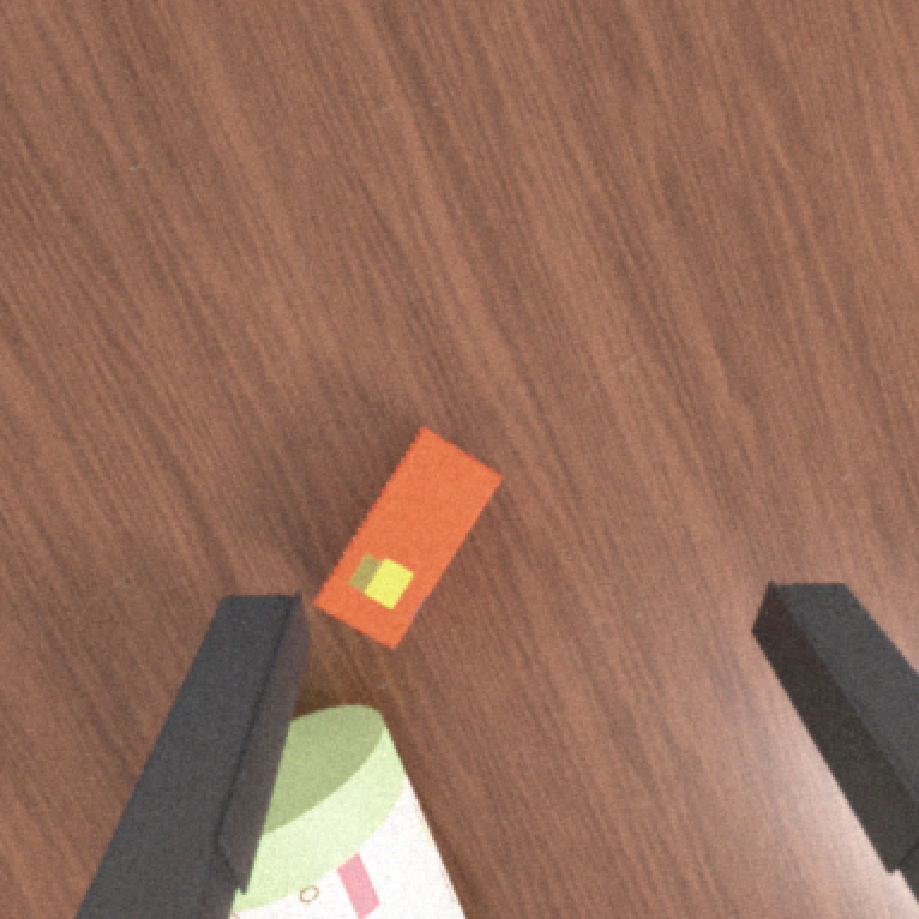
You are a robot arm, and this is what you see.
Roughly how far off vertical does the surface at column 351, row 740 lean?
0°
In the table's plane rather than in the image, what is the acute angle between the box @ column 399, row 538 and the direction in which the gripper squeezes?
57°
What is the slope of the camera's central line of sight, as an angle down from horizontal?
85°
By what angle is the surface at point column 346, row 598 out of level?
0°
